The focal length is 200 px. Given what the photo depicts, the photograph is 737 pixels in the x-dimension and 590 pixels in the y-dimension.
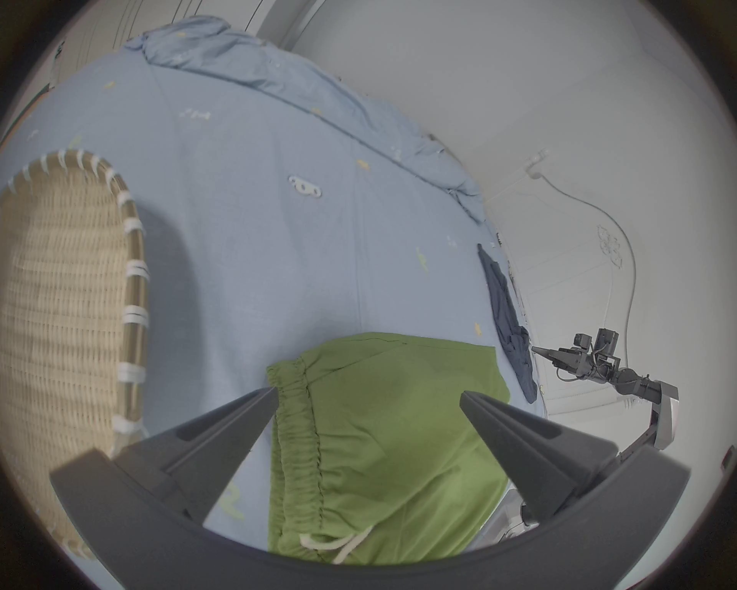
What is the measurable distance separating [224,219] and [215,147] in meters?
0.13

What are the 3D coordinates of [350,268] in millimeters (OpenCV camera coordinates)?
(-27, -33, 249)

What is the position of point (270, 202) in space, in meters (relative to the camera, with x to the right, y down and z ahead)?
(-0.120, -0.110, 0.208)

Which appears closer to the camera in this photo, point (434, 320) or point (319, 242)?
point (319, 242)

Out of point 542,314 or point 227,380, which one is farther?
point 542,314

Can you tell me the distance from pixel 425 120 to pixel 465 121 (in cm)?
32.4

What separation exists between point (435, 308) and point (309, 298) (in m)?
0.23

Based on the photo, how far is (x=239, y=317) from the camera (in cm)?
15.0

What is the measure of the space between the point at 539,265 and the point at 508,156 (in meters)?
0.89

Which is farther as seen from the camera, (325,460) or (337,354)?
(337,354)

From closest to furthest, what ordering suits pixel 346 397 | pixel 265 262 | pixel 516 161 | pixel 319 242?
1. pixel 346 397
2. pixel 265 262
3. pixel 319 242
4. pixel 516 161

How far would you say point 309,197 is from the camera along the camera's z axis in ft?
0.81

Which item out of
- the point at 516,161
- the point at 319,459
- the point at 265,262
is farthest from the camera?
the point at 516,161

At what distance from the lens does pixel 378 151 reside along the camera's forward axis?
1.486ft

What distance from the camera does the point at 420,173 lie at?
553 millimetres

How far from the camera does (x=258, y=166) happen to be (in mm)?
212

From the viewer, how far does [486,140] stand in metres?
1.25

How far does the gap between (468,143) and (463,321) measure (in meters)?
1.71

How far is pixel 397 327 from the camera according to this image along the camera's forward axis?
265mm

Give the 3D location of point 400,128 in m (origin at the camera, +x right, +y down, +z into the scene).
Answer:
(0.093, -0.530, 0.514)

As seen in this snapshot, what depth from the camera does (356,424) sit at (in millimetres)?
148

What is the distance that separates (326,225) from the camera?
0.25 meters

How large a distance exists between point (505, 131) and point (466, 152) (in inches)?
14.88
